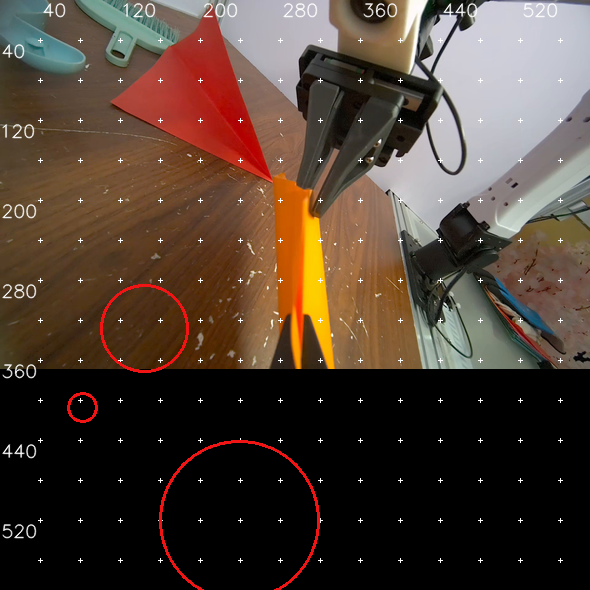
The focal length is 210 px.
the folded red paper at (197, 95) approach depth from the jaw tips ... 11 inches
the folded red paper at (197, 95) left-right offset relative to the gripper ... left: 6 inches
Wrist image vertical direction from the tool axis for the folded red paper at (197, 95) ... up
